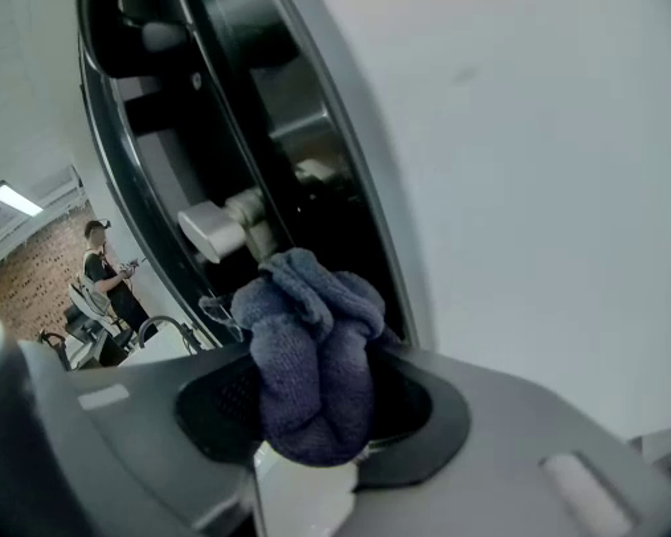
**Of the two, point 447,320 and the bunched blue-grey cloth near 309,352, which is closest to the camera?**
the bunched blue-grey cloth near 309,352

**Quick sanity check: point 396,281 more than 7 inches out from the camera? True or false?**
false

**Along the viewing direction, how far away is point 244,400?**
6.9 centimetres

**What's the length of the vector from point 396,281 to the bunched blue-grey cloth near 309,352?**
4.8 centimetres

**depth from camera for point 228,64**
6.3 centimetres

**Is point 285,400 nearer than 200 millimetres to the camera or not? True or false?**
true

